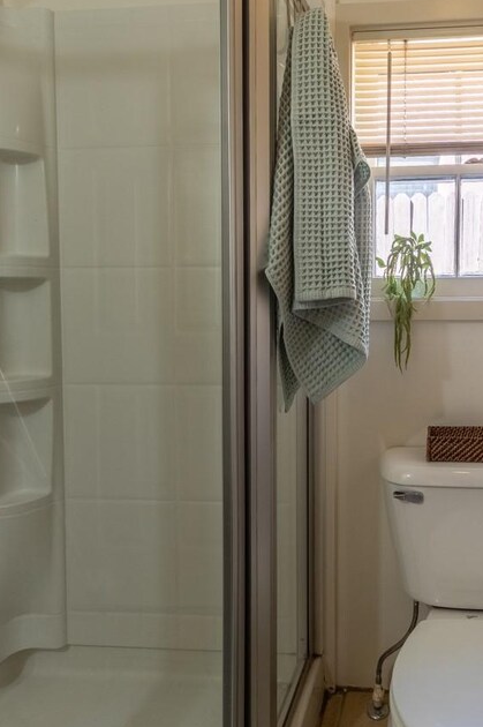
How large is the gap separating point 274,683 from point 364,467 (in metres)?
0.71

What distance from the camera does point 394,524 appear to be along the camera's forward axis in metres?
1.74

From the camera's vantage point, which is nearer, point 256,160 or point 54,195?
point 256,160

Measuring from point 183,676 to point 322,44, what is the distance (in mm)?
1413

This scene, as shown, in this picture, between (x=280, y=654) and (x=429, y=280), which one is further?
(x=429, y=280)

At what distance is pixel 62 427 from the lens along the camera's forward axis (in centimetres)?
189

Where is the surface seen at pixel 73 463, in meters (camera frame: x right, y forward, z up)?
(-0.44, 1.90, -0.26)

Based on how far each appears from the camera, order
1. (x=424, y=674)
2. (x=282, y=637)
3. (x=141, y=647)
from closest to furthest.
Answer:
1. (x=424, y=674)
2. (x=282, y=637)
3. (x=141, y=647)

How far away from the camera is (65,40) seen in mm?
1884

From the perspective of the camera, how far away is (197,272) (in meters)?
1.66

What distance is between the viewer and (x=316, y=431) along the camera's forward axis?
6.49 ft

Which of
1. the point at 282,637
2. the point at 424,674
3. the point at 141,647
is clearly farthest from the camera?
the point at 141,647

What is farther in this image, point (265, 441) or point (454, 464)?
point (454, 464)

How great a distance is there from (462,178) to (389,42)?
15.5 inches

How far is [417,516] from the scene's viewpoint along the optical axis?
66.9 inches

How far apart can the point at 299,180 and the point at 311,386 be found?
0.39m

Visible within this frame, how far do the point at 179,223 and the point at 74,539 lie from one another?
848 millimetres

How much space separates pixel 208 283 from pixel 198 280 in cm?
10

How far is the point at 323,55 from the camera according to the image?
144cm

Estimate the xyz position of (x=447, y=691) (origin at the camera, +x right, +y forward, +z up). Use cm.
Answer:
(37, 127, -59)

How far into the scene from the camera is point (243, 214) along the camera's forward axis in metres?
1.35

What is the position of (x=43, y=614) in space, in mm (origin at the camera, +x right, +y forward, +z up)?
(-517, 1872, -653)

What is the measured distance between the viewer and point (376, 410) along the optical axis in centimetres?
197
